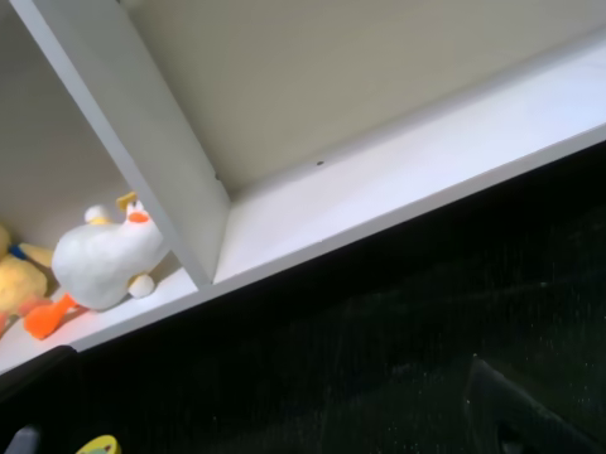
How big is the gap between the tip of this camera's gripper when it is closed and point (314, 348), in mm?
267

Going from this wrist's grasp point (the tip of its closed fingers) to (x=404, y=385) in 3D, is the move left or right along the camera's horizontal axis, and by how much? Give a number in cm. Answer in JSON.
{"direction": "right", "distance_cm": 7.6}

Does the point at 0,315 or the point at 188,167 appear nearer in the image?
the point at 188,167

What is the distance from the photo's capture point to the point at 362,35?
45.2 cm

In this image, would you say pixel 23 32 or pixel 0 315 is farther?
pixel 0 315

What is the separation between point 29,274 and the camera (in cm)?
45.3

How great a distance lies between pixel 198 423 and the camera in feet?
1.106

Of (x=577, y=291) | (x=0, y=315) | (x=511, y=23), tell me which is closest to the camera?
(x=577, y=291)

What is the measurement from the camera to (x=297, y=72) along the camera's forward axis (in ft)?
1.514

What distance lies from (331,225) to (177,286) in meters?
0.143

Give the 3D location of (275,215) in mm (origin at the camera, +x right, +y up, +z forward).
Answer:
(-27, 12, 402)

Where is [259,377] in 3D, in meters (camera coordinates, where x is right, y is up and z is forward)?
(-0.038, -0.130, 0.353)

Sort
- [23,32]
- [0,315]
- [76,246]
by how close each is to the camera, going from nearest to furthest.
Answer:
[76,246] → [23,32] → [0,315]

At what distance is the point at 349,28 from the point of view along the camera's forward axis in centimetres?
44.7

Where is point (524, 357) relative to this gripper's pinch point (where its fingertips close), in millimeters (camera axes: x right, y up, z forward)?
(149, -53, 175)

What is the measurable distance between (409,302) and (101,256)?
26.6 centimetres

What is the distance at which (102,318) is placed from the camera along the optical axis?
36.0cm

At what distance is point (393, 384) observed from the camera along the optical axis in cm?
29.7

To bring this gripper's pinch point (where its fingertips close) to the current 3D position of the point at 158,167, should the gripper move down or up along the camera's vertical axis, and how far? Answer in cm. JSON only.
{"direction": "up", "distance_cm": 8.0}

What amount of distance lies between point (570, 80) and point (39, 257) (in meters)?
0.581

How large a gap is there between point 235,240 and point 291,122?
0.571 ft

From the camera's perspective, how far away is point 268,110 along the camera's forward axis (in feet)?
1.565

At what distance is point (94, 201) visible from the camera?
466mm

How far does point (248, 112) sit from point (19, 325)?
34.3 cm

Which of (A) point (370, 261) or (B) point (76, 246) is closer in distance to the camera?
(B) point (76, 246)

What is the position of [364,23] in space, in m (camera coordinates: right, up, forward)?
(0.065, 0.218, 0.447)

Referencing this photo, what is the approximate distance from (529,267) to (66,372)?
0.334 m
